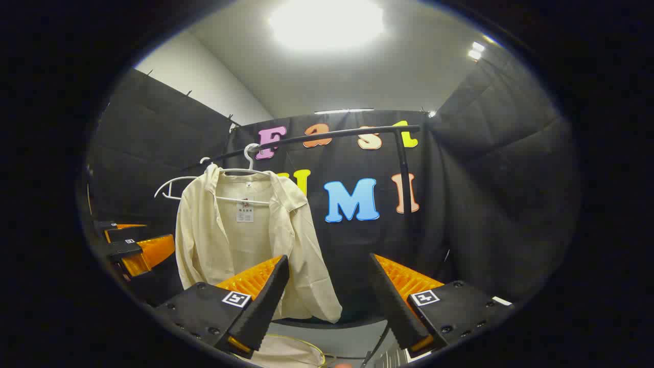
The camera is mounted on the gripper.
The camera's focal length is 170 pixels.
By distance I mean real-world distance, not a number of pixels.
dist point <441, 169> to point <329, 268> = 1048 mm
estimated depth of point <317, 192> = 1102 mm
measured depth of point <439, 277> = 805 mm
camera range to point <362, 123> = 1195 mm
